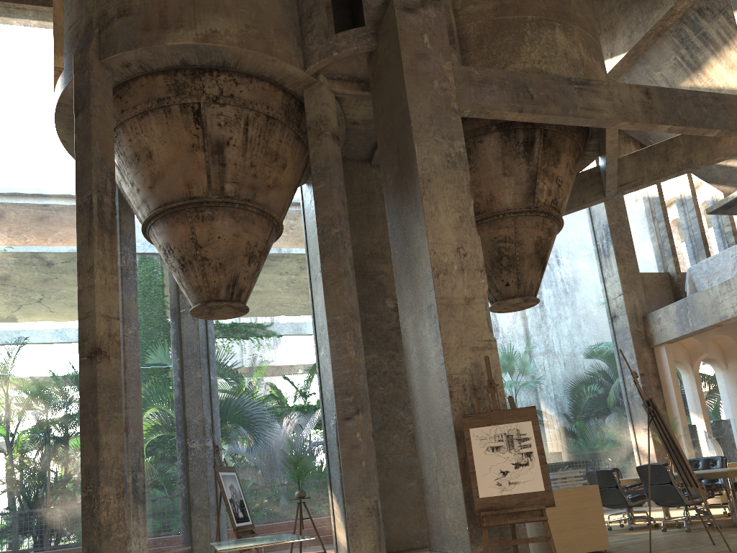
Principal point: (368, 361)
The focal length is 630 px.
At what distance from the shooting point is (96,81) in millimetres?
7521

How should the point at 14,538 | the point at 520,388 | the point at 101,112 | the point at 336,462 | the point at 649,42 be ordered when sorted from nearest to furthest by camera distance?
the point at 101,112 → the point at 336,462 → the point at 649,42 → the point at 14,538 → the point at 520,388

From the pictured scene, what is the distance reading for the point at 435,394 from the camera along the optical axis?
666 cm

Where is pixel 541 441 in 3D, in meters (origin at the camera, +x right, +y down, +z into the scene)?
(1.58, 0.73, 5.79)

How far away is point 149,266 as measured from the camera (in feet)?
148

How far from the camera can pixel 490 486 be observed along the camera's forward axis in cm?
570

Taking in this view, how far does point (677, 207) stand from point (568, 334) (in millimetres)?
13072

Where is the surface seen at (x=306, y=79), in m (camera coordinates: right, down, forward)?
(-0.81, -3.74, 8.37)

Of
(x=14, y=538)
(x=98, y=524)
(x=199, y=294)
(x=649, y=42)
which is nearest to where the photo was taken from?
(x=98, y=524)

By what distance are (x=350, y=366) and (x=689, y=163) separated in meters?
7.34

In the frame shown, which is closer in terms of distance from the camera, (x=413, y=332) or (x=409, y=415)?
(x=413, y=332)

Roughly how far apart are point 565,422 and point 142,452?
48484 mm

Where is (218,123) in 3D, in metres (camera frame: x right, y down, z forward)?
(-1.93, -3.06, 8.12)

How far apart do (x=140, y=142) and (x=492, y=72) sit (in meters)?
4.78

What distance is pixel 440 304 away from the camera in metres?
6.54

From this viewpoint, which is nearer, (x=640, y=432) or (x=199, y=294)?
(x=199, y=294)

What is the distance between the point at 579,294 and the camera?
5743 centimetres

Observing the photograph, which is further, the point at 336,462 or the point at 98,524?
the point at 336,462

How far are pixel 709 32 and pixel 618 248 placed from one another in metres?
4.40

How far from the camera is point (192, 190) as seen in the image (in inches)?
325

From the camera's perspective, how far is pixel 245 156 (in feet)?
27.4

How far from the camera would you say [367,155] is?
1060 cm

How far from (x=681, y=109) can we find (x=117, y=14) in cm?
795
